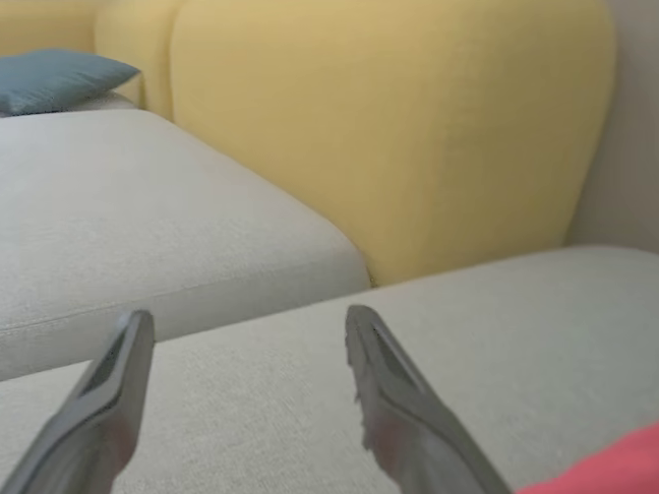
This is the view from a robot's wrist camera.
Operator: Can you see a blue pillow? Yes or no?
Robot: Yes
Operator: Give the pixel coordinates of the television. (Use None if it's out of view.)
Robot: None
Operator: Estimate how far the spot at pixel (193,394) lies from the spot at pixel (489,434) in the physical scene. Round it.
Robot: About 8 inches
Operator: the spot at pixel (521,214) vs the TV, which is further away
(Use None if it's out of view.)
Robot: None
